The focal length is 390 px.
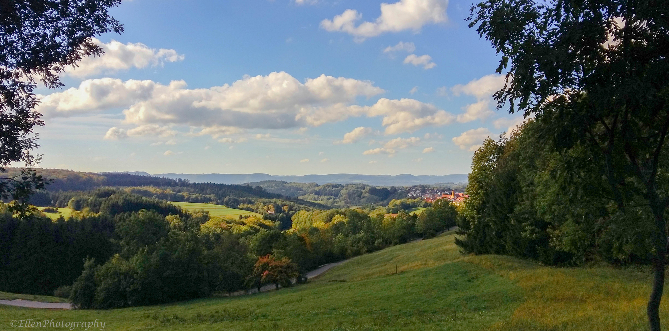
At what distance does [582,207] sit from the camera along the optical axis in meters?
9.09

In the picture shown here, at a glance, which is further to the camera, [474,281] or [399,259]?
[399,259]

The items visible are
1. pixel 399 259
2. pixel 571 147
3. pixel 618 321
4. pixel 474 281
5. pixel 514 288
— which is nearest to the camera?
pixel 571 147

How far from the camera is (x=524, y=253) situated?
33.5 m

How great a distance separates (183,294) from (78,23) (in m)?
37.3

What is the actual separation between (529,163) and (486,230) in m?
12.2

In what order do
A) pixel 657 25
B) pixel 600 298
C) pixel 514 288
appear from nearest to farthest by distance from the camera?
pixel 657 25
pixel 600 298
pixel 514 288

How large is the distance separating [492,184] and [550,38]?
33109 millimetres

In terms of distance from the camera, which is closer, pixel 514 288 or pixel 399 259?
pixel 514 288

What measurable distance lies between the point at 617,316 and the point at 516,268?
14893mm

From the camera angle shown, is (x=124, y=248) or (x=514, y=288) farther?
(x=124, y=248)

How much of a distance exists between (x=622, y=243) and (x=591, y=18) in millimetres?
4841

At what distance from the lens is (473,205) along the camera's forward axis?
42250 mm

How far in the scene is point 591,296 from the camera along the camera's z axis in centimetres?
1852

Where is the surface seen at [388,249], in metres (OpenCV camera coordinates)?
(10.04, 15.68, 73.12)

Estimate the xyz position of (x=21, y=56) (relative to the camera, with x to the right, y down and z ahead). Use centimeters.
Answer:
(-699, -243, 872)

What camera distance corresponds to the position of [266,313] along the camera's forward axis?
72.3 ft

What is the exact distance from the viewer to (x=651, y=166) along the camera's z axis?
9102 millimetres

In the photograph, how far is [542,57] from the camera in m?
7.46

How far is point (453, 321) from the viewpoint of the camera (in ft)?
52.1

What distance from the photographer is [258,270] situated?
4525cm

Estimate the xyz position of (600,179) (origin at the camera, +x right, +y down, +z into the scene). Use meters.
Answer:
(6.05, 0.31, 8.87)

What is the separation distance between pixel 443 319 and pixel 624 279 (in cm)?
1305
